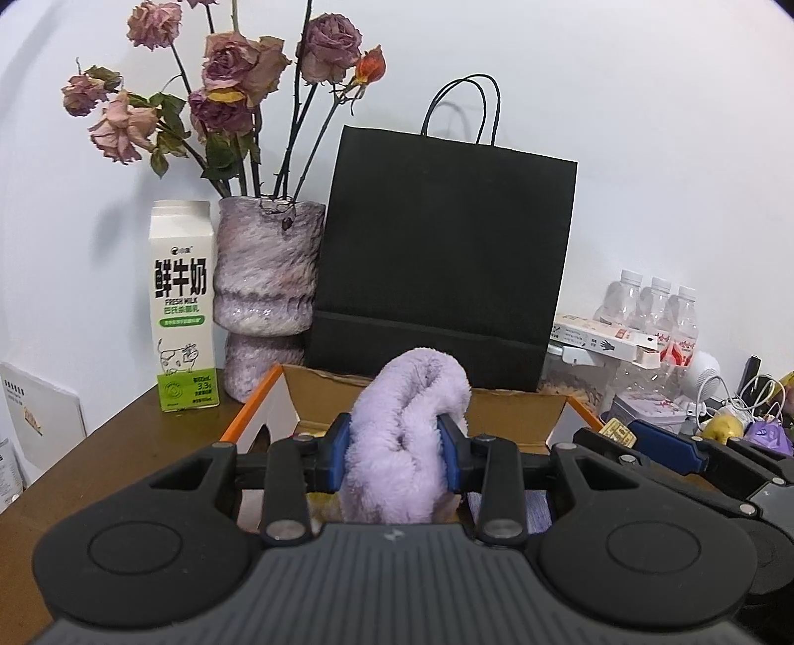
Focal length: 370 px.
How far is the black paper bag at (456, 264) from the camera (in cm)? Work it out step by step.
Actual span ≈ 24.7 cm
Edge pixels: (321, 245), (560, 280)
Span in pixels = sqrt((560 - 321)^2 + (280 - 245)^2) = 242 px
Distance from the camera = focal length * actual span / span in pixels = 370 * 24.7 / 242 = 37.8 cm
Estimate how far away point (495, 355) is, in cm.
38.2
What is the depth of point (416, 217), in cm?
35.7
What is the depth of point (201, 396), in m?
0.380
